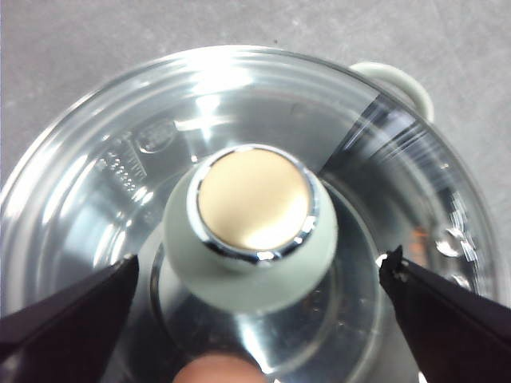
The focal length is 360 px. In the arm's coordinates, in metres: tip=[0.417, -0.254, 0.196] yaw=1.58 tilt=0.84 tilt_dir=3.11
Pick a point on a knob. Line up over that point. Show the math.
Knob: pixel (254, 200)
Spot straight below the gripper: (261, 265)
Error right in the picture ~ -0.003 m
Error up in the picture ~ 0.020 m
Picture right, in the arm's axes = (cos(yaw), sin(yaw)) = (cos(1.58), sin(1.58)) = (-0.009, 1.000)
Picture up, in the arm's axes = (-sin(yaw), cos(yaw)) = (-1.000, -0.009)
Move = error right * picture right + error up * picture up = -0.003 * (-0.009, 1.000) + 0.020 * (-1.000, -0.009) = (-0.020, -0.003) m
Goal = tip + move = (0.417, -0.254) + (-0.020, -0.003) = (0.397, -0.257) m
Distance to move = sqrt((-0.020)**2 + (-0.003)**2) = 0.02022 m
Lined up already (within 0.02 m)? 0.02022 >= 0.02, so no
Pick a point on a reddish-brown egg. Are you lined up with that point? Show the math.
Reddish-brown egg: pixel (216, 371)
Spot straight below the gripper: (261, 265)
Error right in the picture ~ -0.022 m
Error up in the picture ~ -0.033 m
Picture right, in the arm's axes = (cos(yaw), sin(yaw)) = (cos(1.58), sin(1.58)) = (-0.009, 1.000)
Picture up, in the arm's axes = (-sin(yaw), cos(yaw)) = (-1.000, -0.009)
Move = error right * picture right + error up * picture up = -0.022 * (-0.009, 1.000) + (-0.033) * (-1.000, -0.009) = (0.033, -0.022) m
Goal = tip + move = (0.417, -0.254) + (0.033, -0.022) = (0.450, -0.276) m
Distance to move = sqrt(0.033**2 + (-0.022)**2) = 0.040 m
Lined up (within 0.02 m)? 0.040 >= 0.02, so no
